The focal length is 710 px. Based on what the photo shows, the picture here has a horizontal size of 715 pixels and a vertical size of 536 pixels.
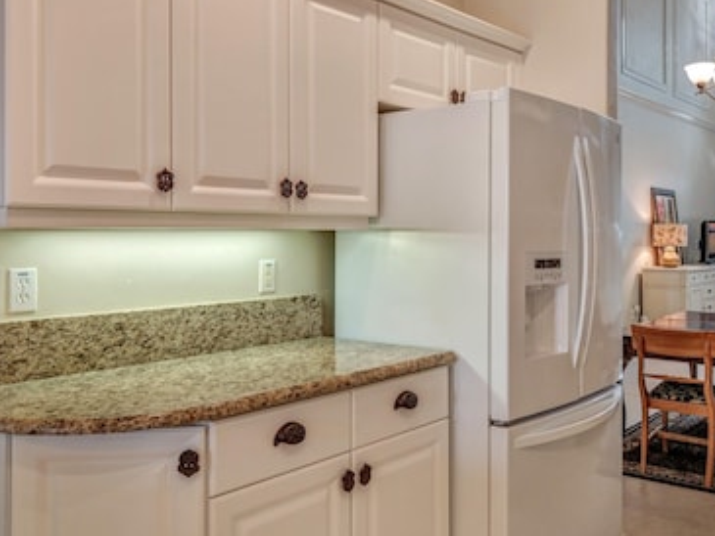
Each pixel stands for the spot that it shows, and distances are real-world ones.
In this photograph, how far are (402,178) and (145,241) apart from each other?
2.87ft

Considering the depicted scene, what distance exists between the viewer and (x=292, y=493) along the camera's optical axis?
1873 millimetres

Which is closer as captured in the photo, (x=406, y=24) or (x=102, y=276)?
(x=102, y=276)

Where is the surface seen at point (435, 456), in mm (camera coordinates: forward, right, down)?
(2326, 258, 613)

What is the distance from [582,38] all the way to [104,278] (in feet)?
7.23

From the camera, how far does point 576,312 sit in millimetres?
2505

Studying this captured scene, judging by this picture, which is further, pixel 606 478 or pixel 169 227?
pixel 606 478

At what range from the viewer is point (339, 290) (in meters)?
2.71

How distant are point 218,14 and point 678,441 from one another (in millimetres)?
3450

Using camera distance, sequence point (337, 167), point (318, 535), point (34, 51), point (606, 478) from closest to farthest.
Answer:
point (34, 51) < point (318, 535) < point (337, 167) < point (606, 478)

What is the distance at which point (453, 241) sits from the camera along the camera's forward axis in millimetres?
2360

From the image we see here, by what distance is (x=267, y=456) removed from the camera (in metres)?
1.81

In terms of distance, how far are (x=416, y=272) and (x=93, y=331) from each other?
1.04 metres

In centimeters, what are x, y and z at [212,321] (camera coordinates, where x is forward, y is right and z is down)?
(239, -48, 18)

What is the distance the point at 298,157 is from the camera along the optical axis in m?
2.21

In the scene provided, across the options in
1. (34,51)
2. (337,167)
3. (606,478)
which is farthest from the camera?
(606,478)

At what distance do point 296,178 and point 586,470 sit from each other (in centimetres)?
153

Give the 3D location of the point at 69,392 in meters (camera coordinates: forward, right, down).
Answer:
(1.82, -0.71, 0.31)

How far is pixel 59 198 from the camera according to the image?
171 centimetres

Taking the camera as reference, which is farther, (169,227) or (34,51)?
(169,227)

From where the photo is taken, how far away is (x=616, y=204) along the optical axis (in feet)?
9.09

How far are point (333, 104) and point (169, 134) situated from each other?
63 centimetres

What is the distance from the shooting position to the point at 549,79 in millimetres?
3139
